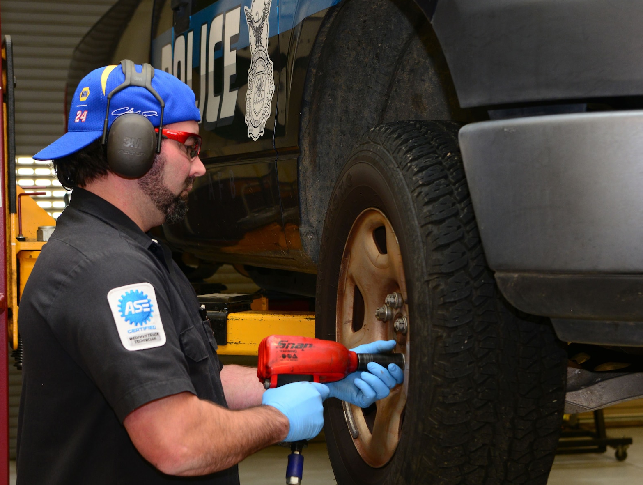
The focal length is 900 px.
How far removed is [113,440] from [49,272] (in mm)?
304

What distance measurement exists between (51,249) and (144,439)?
367 mm

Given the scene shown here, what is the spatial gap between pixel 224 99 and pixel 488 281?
1.29 meters

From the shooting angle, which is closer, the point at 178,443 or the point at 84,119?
the point at 178,443

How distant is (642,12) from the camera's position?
1.36 m

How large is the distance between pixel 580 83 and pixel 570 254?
0.27 metres

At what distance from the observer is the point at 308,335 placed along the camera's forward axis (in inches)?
122

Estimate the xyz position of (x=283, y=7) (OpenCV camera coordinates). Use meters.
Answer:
(-0.10, -0.62, 2.38)

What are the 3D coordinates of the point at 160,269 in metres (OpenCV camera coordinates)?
(-0.29, 0.05, 1.61)

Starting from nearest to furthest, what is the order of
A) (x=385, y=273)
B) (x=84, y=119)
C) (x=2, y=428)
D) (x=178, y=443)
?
(x=178, y=443) < (x=84, y=119) < (x=385, y=273) < (x=2, y=428)

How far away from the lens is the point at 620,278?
1395 mm

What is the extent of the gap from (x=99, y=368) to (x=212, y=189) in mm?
1608

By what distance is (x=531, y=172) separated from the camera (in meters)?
1.45

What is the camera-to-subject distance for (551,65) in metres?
1.44

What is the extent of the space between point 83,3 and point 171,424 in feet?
18.8

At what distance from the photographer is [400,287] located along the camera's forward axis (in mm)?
1914

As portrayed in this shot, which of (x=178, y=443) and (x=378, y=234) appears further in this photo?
(x=378, y=234)

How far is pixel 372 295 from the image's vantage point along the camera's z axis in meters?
2.04

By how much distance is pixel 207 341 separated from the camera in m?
1.74

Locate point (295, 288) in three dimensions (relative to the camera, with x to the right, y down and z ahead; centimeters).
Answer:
(-10, 19, 359)

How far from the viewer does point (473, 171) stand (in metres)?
1.57

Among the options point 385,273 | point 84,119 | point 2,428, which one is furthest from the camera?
point 2,428
